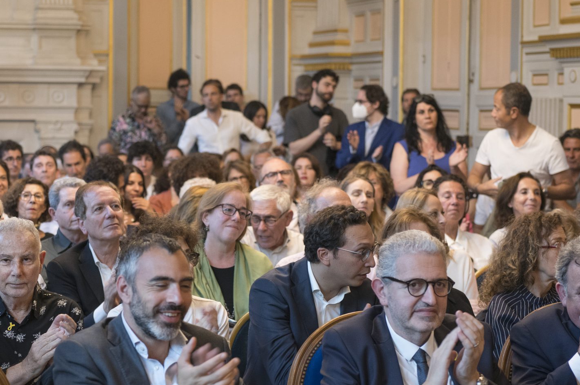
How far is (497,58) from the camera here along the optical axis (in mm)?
9305

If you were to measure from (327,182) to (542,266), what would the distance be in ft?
4.51

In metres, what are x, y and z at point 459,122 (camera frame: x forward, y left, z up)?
(9.81, -1.54, 0.64)

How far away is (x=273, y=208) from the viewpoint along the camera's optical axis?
4.38 m

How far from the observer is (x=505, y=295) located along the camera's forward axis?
12.2 feet

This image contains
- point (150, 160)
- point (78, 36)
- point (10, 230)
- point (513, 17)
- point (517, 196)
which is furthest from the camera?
point (78, 36)

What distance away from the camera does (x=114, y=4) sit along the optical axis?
1108 cm

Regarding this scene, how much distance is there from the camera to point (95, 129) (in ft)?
36.0

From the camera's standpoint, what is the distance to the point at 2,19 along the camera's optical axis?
34.3ft

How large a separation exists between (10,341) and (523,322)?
1.51 meters

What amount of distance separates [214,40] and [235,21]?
318mm

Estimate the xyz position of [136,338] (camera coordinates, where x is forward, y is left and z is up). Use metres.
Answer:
(2.57, 0.38, -0.36)

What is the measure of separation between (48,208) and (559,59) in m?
4.51

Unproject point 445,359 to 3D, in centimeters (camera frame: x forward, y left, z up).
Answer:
(250, -36, -39)

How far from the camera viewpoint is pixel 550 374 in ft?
9.44

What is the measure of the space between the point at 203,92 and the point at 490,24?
260 cm

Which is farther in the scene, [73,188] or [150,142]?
[150,142]

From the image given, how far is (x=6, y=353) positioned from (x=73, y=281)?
2.42 ft

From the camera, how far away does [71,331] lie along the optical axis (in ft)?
9.86

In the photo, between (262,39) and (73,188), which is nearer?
(73,188)

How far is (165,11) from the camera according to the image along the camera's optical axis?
11649mm

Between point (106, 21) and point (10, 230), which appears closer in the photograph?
point (10, 230)

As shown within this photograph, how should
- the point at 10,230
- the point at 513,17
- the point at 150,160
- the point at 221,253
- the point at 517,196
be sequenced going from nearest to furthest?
the point at 10,230 → the point at 221,253 → the point at 517,196 → the point at 150,160 → the point at 513,17
